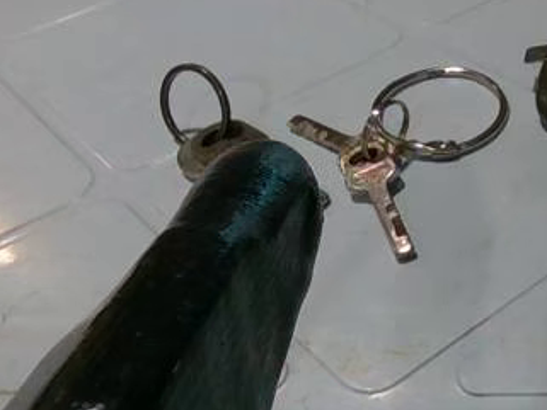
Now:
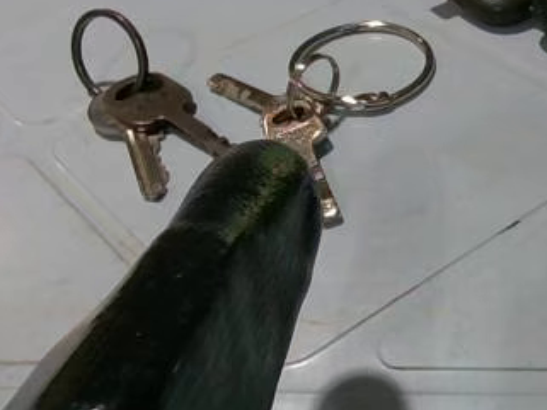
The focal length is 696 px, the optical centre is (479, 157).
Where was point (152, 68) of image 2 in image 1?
[233, 116]
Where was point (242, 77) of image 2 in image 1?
[319, 119]
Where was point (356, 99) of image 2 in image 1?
[425, 145]
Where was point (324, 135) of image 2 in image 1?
[396, 174]
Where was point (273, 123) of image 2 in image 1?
[350, 163]
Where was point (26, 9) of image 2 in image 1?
[112, 62]
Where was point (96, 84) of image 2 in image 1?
[182, 132]
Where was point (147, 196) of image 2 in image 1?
hidden
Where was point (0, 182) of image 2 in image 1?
[103, 227]
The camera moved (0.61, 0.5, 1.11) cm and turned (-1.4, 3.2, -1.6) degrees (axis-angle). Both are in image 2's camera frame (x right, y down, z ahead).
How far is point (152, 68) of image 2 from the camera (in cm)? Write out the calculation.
In image 1: (233, 116)
Lens distortion: small
Corrected for the turn = (233, 116) rotated by (1.4, -3.2, 1.6) degrees = (189, 90)
Shift in x = 189 − 152 = 37 px
Pixels from centre = 189 − 479 = -290 px
Depth = (focal length × move right − pixels from centre × move ahead) / shift = (696 × 0.61 − (-290) × 1.11) / 37 = (424.56 − (-321.9)) / 37 = 746.46 / 37 = 20.2 cm
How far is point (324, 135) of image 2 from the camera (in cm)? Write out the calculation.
In image 1: (396, 174)
Lens distortion: small
Corrected for the turn = (396, 174) rotated by (1.4, -3.2, 1.6) degrees = (356, 154)
Shift in x = 356 − 324 = 32 px
Pixels from centre = 356 − 479 = -123 px
Depth = (focal length × move right − pixels from centre × move ahead) / shift = (696 × 0.61 − (-123) × 1.11) / 32 = (424.56 − (-136.53)) / 32 = 561.09 / 32 = 17.5 cm
